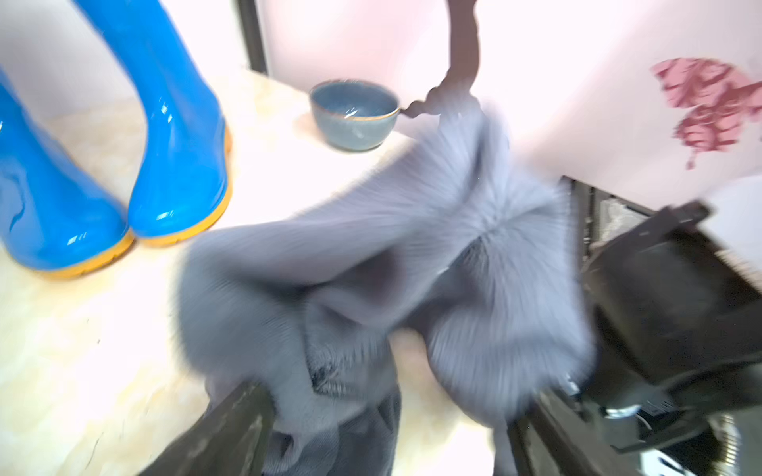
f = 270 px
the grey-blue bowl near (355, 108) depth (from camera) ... 48 centimeters
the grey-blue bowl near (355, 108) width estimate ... 12 centimeters
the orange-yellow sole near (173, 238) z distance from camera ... 27 centimeters
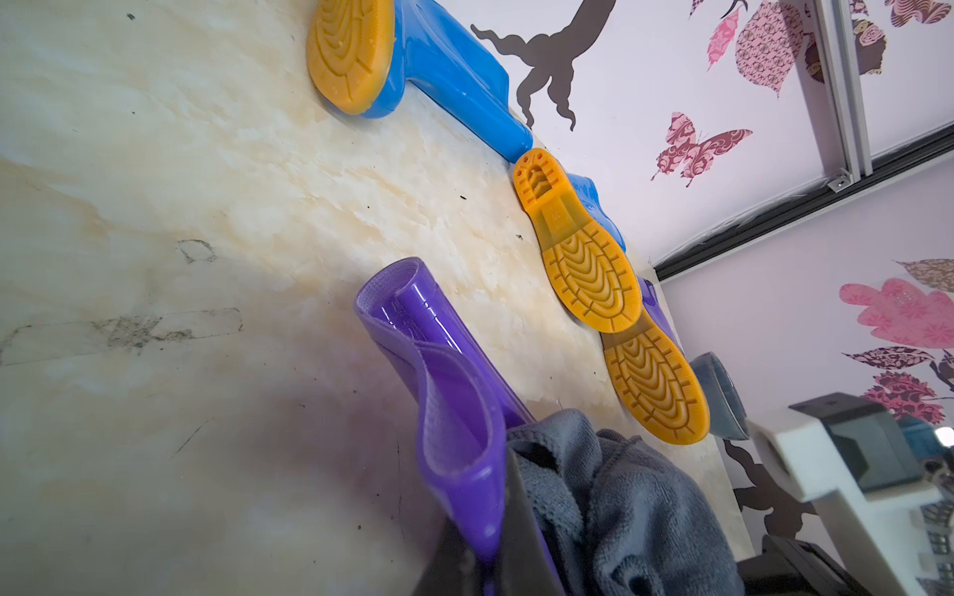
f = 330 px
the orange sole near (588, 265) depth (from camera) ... 38 centimeters
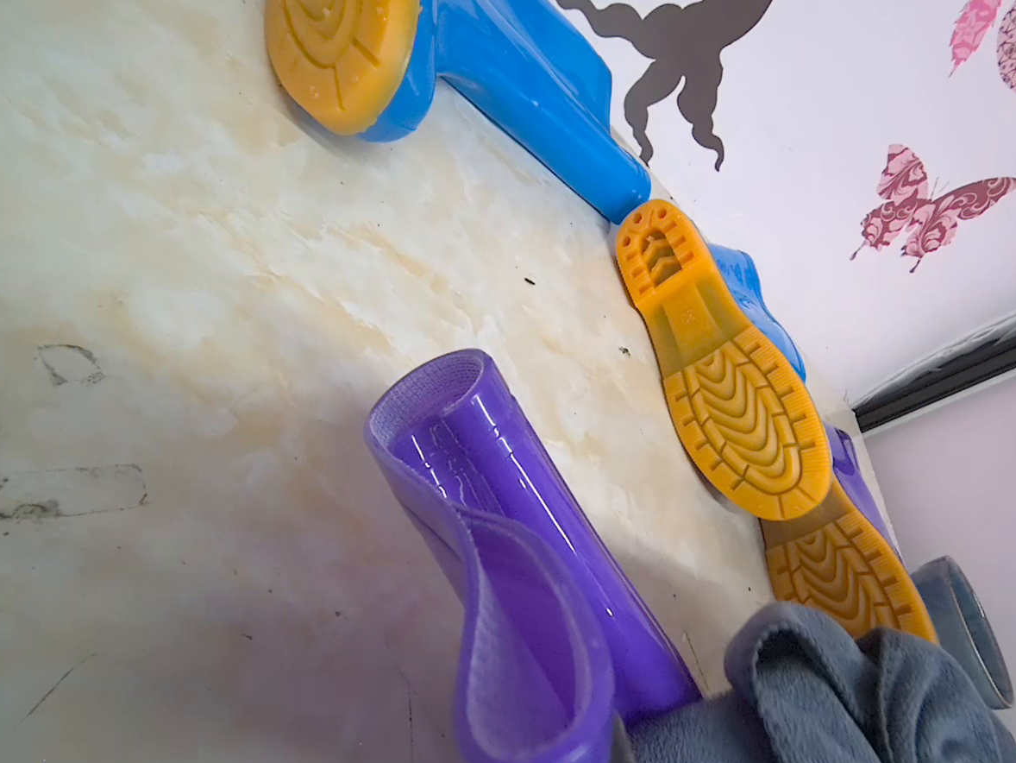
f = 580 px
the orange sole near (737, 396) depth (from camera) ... 39 centimeters
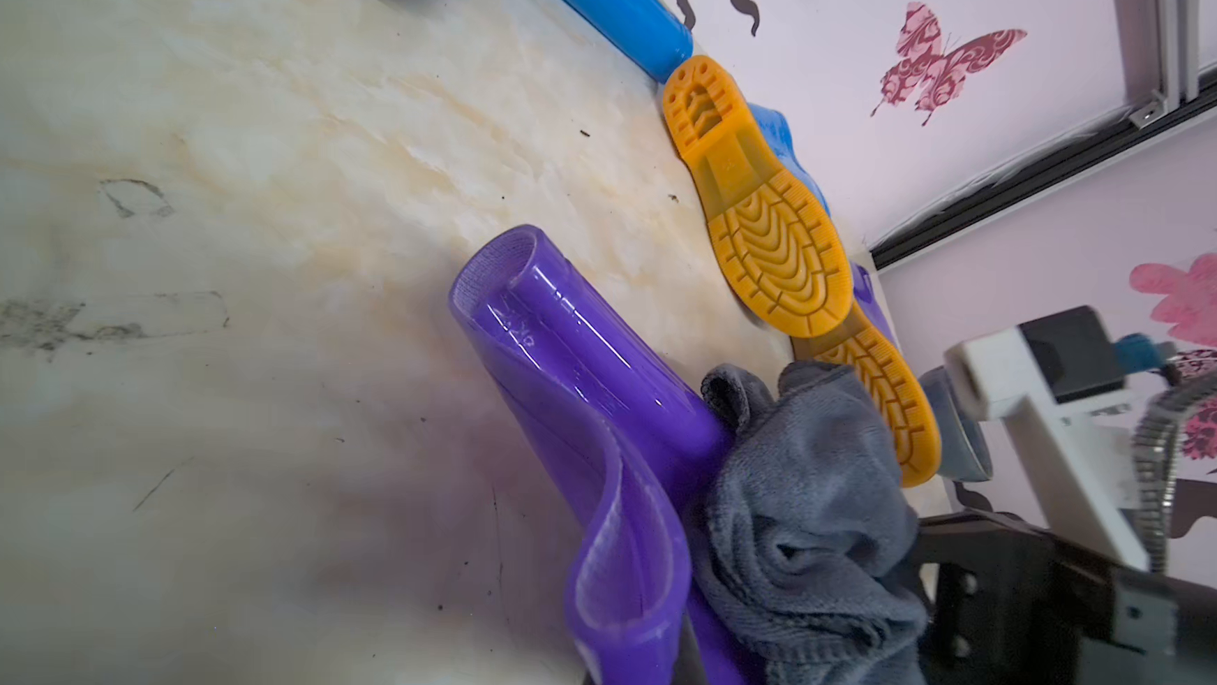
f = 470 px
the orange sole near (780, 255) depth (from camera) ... 36 centimeters
